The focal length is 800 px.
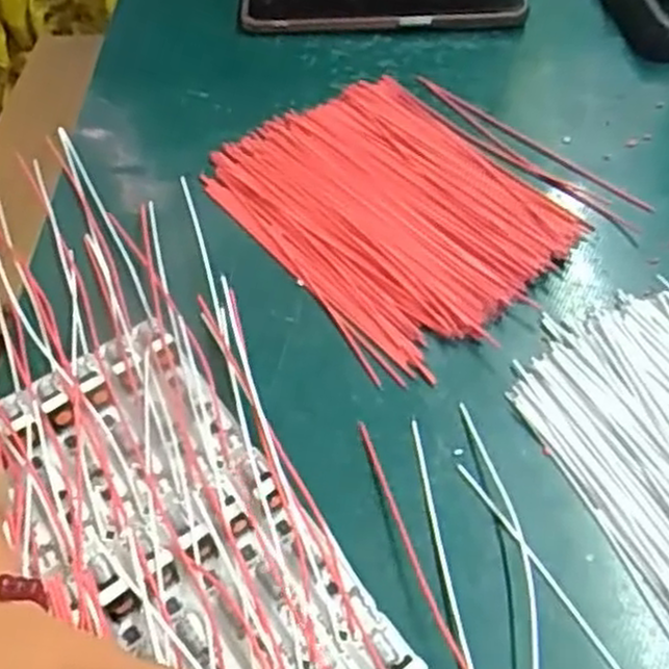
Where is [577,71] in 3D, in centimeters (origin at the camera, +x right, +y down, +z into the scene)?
(13.0, -14.1, 42.6)

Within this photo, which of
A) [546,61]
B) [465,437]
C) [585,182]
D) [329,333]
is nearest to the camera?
[465,437]

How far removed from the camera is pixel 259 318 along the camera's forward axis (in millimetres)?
338

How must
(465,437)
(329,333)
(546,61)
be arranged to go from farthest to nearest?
(546,61) > (329,333) > (465,437)

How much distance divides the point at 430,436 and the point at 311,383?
0.052 metres

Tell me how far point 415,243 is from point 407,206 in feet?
0.072

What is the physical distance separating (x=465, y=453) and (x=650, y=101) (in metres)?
0.226

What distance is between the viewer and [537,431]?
30.5 cm

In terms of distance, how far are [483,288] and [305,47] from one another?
0.199 meters

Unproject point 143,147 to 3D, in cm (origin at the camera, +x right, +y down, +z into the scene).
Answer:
(-10.1, -9.9, 41.5)

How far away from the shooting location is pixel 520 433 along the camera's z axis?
1.003 feet

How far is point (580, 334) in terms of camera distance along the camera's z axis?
0.318m

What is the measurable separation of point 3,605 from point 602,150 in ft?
1.062

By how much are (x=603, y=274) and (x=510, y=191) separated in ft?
0.186

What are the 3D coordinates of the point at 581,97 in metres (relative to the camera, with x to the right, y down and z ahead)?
(0.127, -0.122, 0.410)

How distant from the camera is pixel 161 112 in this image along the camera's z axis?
420 mm

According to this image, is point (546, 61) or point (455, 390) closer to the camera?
point (455, 390)

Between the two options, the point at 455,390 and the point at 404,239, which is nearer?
the point at 455,390

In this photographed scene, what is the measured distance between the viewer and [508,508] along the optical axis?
0.951ft

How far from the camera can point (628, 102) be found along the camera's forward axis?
1.334 feet

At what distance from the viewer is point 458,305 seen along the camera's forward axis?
0.334 m

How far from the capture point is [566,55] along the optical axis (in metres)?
0.439

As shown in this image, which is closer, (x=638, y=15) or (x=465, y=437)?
(x=465, y=437)
